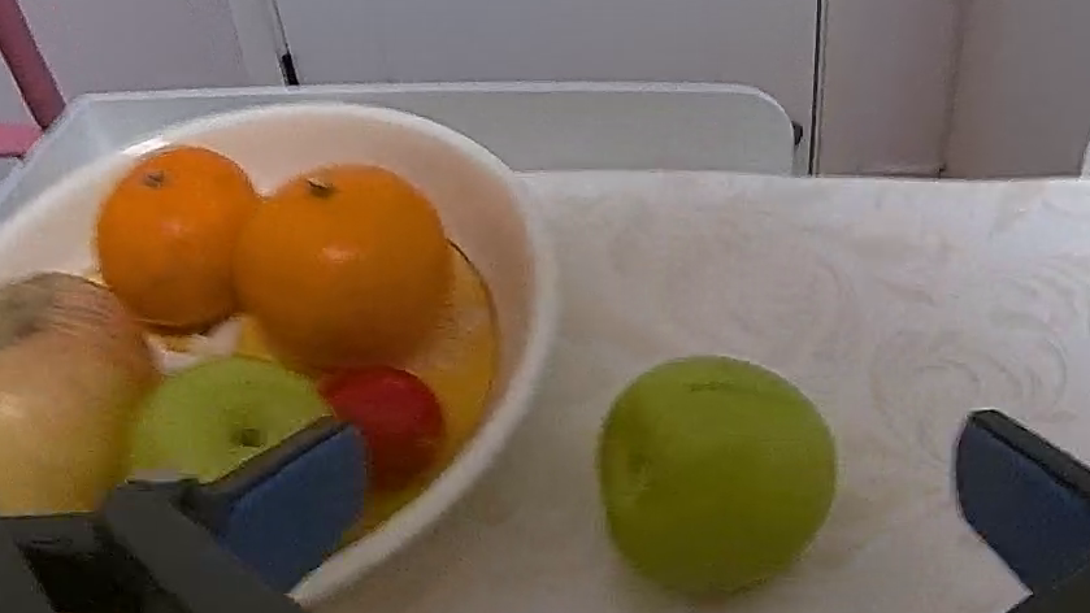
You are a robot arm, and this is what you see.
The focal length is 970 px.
Does moving the green apple at pixel (715, 462) to the image centre require decreasing its x-coordinate?
a. no
b. yes
b

Which side border of the image, left or right, has more space between it and the green apple at pixel (715, 462)?
a. left
b. right
a

